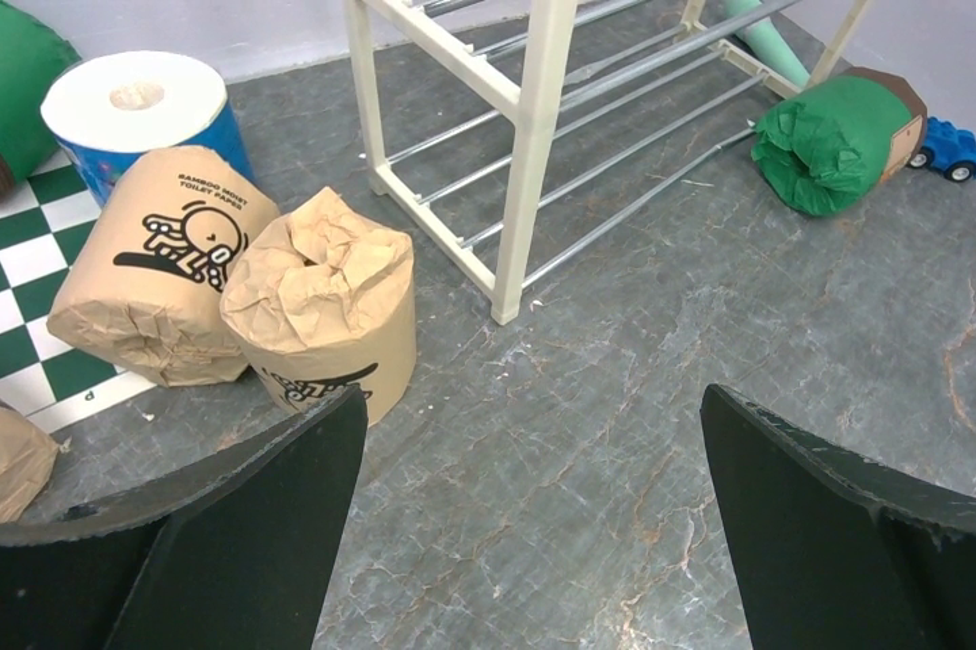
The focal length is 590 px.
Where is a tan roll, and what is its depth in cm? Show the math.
Pixel: (186, 213)
Edges: (134, 369), (225, 162)
Span in pixels = √((225 - 134)² + (369 - 162)²) = 226 px
True span ≈ 14.4 cm
Distance from the camera = focal length · true span / span in pixels = 590 · 14.4 / 226 = 37.6 cm
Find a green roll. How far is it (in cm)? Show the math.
Pixel: (841, 134)
Edges: (807, 90), (876, 182)
Span in pixels = √((876 - 807)² + (182 - 90)²) = 115 px
True span ≈ 10.4 cm
Distance from the camera = focal length · true span / span in pixels = 590 · 10.4 / 115 = 53.4 cm
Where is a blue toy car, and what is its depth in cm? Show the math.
Pixel: (948, 155)
Edges: (943, 174), (958, 129)
Span in pixels = √((958 - 943)² + (174 - 129)²) = 47 px
True span ≈ 5.2 cm
Distance from the camera = focal length · true span / span in pixels = 590 · 5.2 / 47 = 65.3 cm
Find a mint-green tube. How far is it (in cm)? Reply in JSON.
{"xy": [781, 50], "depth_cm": 69.1}
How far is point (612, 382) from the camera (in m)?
0.449
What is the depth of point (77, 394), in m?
0.386
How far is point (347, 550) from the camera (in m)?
0.359
